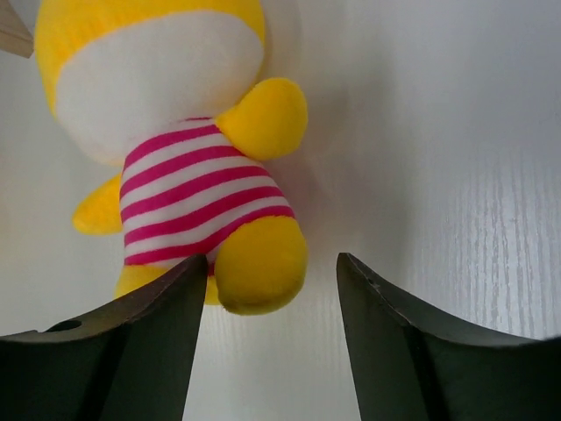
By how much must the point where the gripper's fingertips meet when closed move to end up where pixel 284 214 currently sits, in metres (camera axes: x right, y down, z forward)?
(0.005, -0.020, 0.000)

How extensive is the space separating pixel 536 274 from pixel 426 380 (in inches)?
5.21

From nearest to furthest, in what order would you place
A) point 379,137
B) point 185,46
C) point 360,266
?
point 360,266, point 185,46, point 379,137

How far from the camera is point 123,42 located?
0.463ft

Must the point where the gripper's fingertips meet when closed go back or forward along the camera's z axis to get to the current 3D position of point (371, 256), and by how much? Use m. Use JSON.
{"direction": "forward", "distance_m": 0.037}

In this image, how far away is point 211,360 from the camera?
0.23 metres

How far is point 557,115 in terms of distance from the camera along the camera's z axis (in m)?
0.15

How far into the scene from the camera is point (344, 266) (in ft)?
0.46

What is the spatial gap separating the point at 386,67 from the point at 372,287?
12.4 centimetres

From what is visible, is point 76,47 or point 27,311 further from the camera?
point 27,311

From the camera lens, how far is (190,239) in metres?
0.14

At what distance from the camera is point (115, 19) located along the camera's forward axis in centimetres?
14.0

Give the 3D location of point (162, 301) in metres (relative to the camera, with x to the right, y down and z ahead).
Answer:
(-0.032, 0.024, 0.093)

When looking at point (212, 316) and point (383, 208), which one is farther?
point (212, 316)

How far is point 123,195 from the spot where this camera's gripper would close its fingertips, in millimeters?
72

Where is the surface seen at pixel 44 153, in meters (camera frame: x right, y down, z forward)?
(-0.187, -0.047, 0.269)

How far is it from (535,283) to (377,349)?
11.4 centimetres

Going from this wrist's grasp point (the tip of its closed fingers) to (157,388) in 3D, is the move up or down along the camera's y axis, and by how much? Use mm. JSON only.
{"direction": "down", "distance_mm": 26}

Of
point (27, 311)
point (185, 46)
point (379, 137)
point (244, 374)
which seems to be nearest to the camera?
point (185, 46)

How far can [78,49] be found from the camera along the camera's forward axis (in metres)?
0.14

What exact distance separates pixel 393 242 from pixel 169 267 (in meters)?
0.11

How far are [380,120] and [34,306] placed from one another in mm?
310

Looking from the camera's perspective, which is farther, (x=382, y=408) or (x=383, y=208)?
(x=383, y=208)

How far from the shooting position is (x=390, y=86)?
0.576 feet

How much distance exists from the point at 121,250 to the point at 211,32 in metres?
0.17

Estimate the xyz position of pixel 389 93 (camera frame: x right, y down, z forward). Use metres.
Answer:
(0.056, -0.062, 0.176)

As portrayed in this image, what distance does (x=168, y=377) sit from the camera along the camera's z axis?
0.10 m
